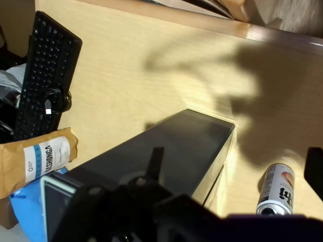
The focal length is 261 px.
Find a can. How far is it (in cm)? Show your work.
Pixel: (278, 187)
Endpoints: (261, 188), (293, 190)
Span in pixels = √((293 - 261)² + (190 - 188)²) = 32 px
Physical span ≈ 5.6 cm
Depth = focal length × physical span / span in pixels = 261 × 5.6 / 32 = 45.7 cm
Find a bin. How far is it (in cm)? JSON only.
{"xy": [183, 141], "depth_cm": 42.0}
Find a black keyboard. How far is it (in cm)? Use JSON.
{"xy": [47, 74], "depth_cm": 68.6}
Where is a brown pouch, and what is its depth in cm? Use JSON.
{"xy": [27, 159], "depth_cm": 66.7}
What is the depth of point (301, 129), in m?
0.502
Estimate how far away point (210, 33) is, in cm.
50.9
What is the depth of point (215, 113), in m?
0.559
